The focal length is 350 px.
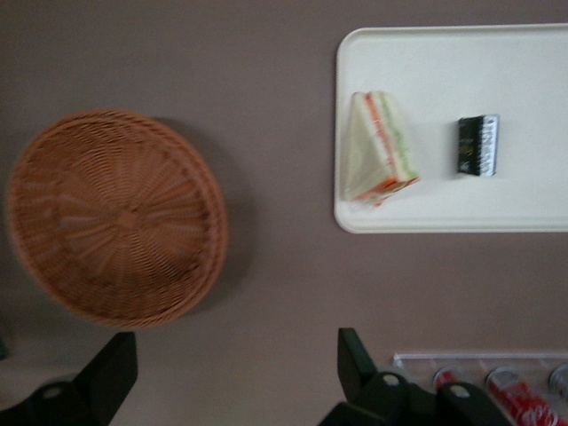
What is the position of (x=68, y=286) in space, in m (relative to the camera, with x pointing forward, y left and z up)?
(0.487, 0.310, -0.098)

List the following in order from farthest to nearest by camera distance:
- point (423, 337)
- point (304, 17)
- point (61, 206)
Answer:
1. point (423, 337)
2. point (61, 206)
3. point (304, 17)

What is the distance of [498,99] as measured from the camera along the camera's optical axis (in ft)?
1.475

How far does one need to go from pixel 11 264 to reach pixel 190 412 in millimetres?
365

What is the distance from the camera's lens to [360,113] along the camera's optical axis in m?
0.456

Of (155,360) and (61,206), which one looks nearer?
(61,206)

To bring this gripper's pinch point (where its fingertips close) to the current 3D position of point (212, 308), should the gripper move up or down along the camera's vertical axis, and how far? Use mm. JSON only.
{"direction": "down", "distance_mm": 87}

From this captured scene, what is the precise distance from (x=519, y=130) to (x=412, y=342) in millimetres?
339

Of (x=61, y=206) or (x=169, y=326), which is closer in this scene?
(x=61, y=206)

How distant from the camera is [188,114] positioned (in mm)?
468

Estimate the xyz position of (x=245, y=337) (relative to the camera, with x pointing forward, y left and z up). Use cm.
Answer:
(53.7, 6.4, -18.8)

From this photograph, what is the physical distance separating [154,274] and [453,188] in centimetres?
44.5

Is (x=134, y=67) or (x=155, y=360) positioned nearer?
(x=134, y=67)

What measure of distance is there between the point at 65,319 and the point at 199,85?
1.369 feet

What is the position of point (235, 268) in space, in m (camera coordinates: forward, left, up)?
(0.513, 0.076, -0.076)

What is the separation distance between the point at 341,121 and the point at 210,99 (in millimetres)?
178

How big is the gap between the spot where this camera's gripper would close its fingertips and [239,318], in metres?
0.385

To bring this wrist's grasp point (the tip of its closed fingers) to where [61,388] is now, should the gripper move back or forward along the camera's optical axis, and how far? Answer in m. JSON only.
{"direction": "back", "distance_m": 0.066}

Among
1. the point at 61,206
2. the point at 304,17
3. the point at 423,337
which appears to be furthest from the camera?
the point at 423,337

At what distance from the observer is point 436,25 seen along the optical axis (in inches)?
17.17

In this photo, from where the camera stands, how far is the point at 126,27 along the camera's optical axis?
44.8 centimetres

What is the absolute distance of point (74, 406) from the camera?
90 mm

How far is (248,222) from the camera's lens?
1.632 ft

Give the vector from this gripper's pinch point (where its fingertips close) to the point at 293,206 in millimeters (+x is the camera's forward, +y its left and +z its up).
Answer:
(328, -22, 68)

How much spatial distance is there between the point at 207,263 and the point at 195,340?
15.7 cm

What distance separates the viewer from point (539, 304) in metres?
0.511

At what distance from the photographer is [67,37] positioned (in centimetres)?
45.3
